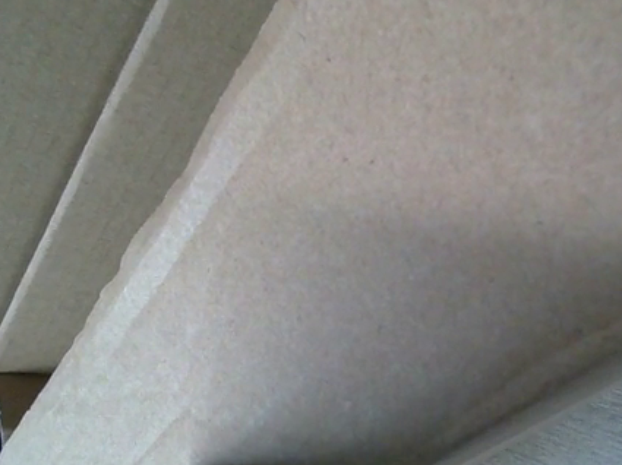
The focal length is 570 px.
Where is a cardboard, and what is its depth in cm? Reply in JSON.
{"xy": [477, 189], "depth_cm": 6.8}
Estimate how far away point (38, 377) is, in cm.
19.0
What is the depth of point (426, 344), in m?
0.073
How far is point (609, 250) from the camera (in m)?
0.061
